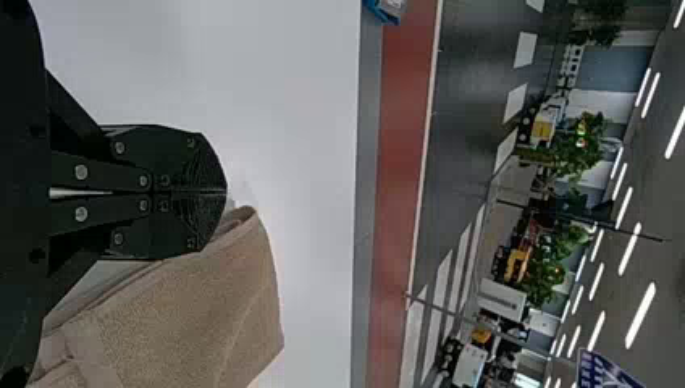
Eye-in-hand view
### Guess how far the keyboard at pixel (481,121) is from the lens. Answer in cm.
I can't answer that: there isn't a keyboard in the photo.

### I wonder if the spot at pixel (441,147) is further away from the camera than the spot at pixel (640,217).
nope

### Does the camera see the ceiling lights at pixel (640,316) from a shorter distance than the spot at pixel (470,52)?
nope

